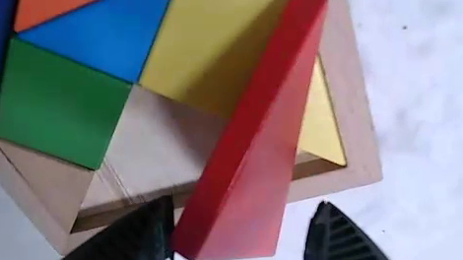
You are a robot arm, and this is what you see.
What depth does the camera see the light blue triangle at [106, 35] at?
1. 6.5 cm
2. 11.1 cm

2.

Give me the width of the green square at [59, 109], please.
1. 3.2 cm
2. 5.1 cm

1.

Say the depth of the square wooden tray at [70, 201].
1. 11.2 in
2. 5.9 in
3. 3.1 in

2.

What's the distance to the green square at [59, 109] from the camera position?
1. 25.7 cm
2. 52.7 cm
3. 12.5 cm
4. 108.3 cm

3.

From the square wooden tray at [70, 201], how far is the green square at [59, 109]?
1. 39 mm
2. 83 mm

1.

